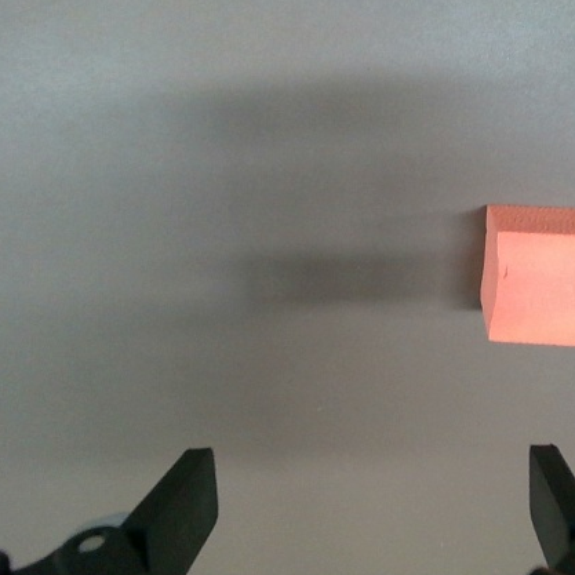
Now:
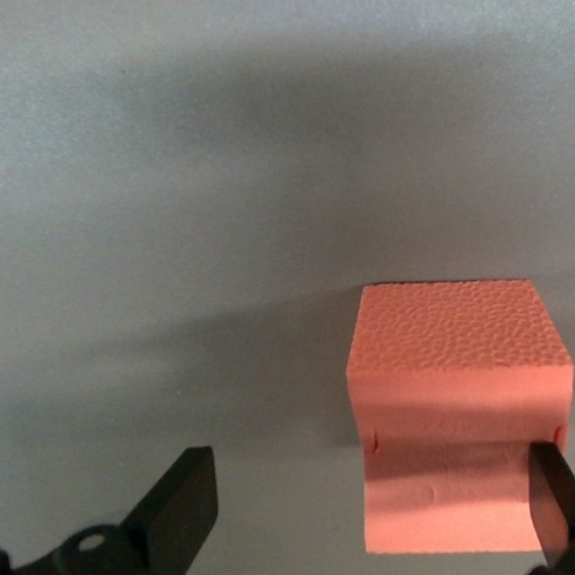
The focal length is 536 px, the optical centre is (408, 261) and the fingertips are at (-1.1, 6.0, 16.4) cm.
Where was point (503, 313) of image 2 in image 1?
[572, 219]
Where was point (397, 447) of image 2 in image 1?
[517, 276]
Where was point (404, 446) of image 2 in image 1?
[520, 275]
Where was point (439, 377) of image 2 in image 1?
[543, 238]
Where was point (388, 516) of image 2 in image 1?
[508, 318]
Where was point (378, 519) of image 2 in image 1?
[502, 320]
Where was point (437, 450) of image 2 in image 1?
[538, 278]
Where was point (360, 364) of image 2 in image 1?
[501, 231]
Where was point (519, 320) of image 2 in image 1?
out of view
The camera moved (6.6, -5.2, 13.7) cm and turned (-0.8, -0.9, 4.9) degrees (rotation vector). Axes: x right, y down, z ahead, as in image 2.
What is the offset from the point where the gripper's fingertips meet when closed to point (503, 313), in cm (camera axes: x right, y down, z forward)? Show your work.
Same point in image 1: (572, 219)
Lens distortion: small
With the camera's turn undone = (572, 219) rotated by (0.8, 0.9, -4.9) degrees = (577, 197)
Disparity in y = 197 − 313 = -116 px
Pixels from centre = 197 − 261 = -64 px
Depth = (focal length × move down − pixels from centre × move ahead) / disparity = (536 × (-5.2) − (-64) × 13.7) / (-116) = (-2787.2 − (-876.8)) / (-116) = -1910.4 / (-116) = 16.5 cm
Right of the camera = (x − centre x) × depth / focal length = (503 − 408) × 16.5 / 536 = 2.9 cm
Down from the camera = (y − centre y) × depth / focal length = (313 − 261) × 16.5 / 536 = 1.6 cm
Offset = (right, down, depth) − fingertips = (2.9, 1.6, 16.5) − (-1.1, 6.0, 16.4) = (4.0, -4.4, 0.1) cm
If I closed now, would that point be between the fingertips? no
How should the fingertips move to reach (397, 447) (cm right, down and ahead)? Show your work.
Same point in image 1: (517, 276)
Lens distortion: small
With the camera's turn undone = (517, 276) rotated by (0.8, 0.9, -4.9) degrees = (526, 259)
Disparity in y = 259 − 447 = -188 px
Pixels from centre = 259 − 261 = -2 px
Depth = (focal length × move down − pixels from centre × move ahead) / disparity = (536 × (-5.2) − (-2) × 13.7) / (-188) = (-2787.2 − (-27.4)) / (-188) = -2759.8 / (-188) = 14.7 cm
Right of the camera = (x − centre x) × depth / focal length = (397 − 408) × 14.7 / 536 = -0.3 cm
Down from the camera = (y − centre y) × depth / focal length = (447 − 261) × 14.7 / 536 = 5.1 cm
Offset = (right, down, depth) − fingertips = (-0.3, 5.1, 14.7) − (-1.1, 6.0, 16.4) = (0.8, -0.9, -1.7) cm
If I closed now, would that point be between the fingertips? maybe
